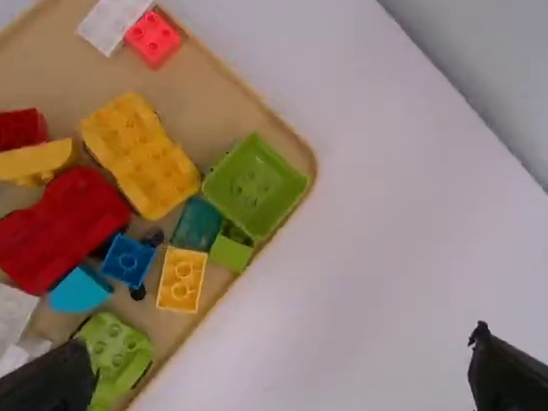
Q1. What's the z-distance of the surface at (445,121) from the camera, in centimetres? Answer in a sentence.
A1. Seen from the camera, the surface at (445,121) lies at a depth of 40.8 centimetres.

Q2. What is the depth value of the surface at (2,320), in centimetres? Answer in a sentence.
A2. The surface at (2,320) sits 28.5 centimetres from the camera.

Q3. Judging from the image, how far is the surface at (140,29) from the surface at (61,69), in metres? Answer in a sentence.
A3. A string stretched from the surface at (140,29) to the surface at (61,69) would measure 0.072 metres.

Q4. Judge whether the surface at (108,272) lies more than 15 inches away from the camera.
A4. no

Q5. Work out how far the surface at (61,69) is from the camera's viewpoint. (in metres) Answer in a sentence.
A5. The depth of the surface at (61,69) is 0.323 metres.

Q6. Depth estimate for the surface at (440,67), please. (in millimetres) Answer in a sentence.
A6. The surface at (440,67) sits 432 millimetres from the camera.

